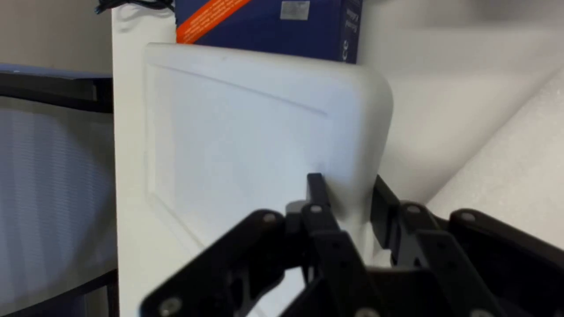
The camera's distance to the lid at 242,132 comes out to 215 millimetres.
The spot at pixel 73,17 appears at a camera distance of 1377 millimetres.
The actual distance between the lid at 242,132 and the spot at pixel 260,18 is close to 107 millimetres.
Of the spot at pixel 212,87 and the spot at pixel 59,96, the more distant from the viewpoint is the spot at pixel 59,96.
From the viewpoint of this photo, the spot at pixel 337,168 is 157 millimetres away.
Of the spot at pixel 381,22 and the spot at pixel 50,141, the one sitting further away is the spot at pixel 50,141.
